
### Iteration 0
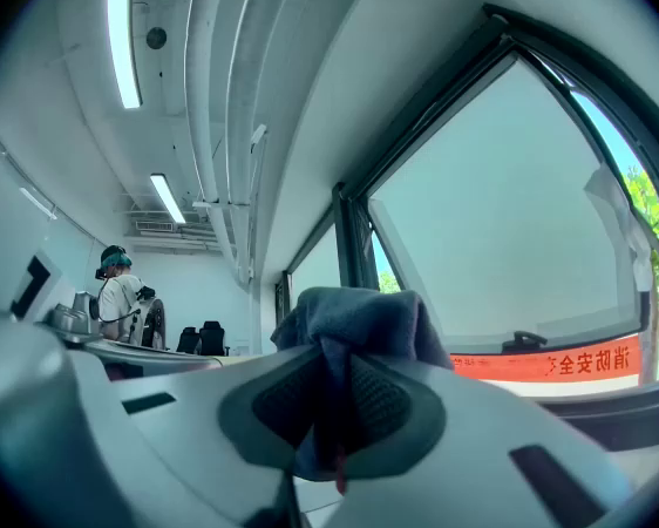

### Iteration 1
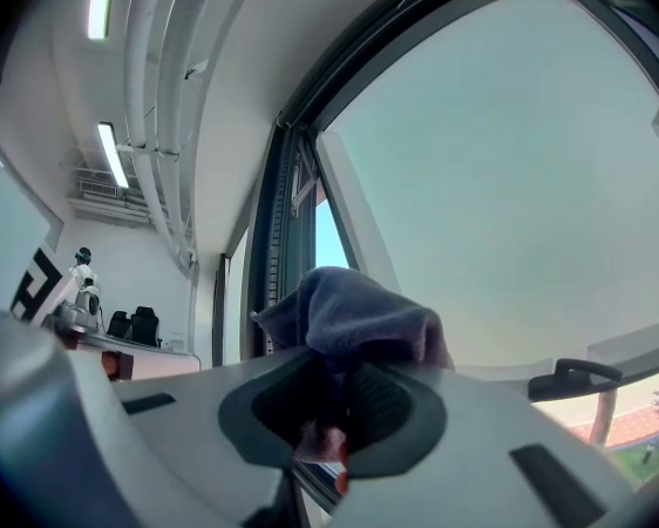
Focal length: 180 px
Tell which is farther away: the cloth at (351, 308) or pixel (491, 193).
Pixel (491, 193).
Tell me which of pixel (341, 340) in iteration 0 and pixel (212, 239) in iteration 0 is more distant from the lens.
Pixel (212, 239) in iteration 0.
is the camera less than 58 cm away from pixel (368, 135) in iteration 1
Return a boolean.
True
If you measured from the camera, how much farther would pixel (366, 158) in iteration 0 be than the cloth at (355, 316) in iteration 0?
50 cm.
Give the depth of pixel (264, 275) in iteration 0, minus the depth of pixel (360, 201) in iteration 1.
196 cm.
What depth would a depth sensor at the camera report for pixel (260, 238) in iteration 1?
35 cm.
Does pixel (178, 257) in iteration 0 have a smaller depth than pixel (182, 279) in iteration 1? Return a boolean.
False
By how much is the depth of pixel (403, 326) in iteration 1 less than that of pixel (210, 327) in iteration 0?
302 cm.
